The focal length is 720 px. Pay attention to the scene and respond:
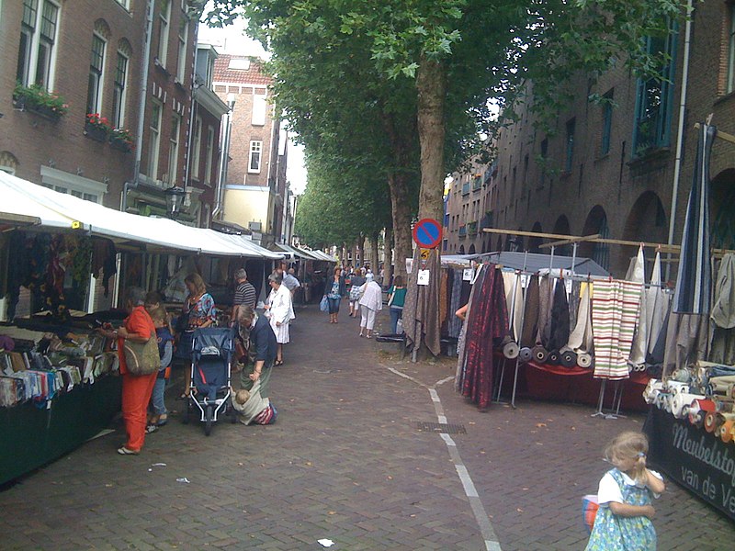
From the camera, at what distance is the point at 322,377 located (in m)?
12.8

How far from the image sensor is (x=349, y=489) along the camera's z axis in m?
6.49

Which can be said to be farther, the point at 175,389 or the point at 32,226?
the point at 175,389

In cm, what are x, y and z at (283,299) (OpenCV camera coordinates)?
(-157, 46, 1355)

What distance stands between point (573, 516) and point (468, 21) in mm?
11687

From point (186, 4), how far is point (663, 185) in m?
15.5

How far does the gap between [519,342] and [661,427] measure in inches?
134

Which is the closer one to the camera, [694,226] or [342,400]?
[694,226]

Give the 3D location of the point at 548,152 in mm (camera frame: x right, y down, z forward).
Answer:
(6889, -4680, 27609)

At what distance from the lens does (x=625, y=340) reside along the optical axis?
1055 cm

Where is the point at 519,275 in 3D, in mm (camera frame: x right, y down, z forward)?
(2343, 7, 11148)

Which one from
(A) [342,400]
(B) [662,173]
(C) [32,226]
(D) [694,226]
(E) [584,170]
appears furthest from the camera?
(E) [584,170]

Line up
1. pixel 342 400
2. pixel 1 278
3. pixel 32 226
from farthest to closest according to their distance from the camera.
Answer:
pixel 342 400 > pixel 1 278 > pixel 32 226

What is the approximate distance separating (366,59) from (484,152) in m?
11.6

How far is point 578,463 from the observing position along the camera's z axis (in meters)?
7.97

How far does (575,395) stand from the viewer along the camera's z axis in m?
11.5

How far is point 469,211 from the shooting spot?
4809 cm

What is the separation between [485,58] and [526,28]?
109cm

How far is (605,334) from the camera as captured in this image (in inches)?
412

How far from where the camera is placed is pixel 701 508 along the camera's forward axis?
6570 mm

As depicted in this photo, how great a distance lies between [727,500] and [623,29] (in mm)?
10174

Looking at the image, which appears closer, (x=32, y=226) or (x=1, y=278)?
(x=32, y=226)

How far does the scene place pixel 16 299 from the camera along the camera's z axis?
31.4 ft
